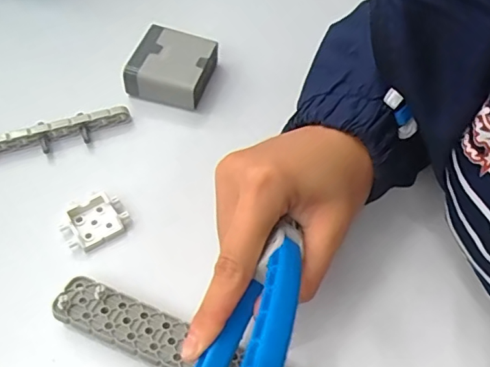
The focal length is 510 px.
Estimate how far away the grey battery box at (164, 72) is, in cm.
35.8
